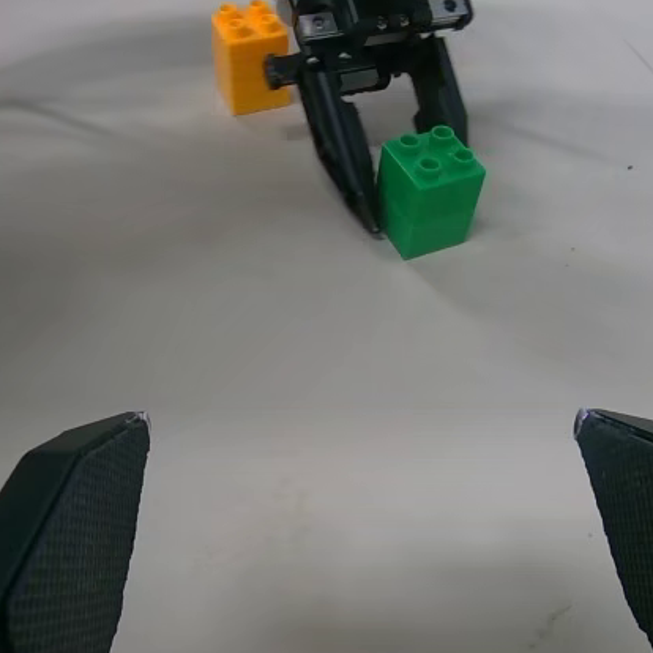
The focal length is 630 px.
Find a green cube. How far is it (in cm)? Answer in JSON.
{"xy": [429, 191], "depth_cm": 23.1}
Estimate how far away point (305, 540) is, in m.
0.186
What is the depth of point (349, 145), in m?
0.253
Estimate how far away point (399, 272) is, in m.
0.253
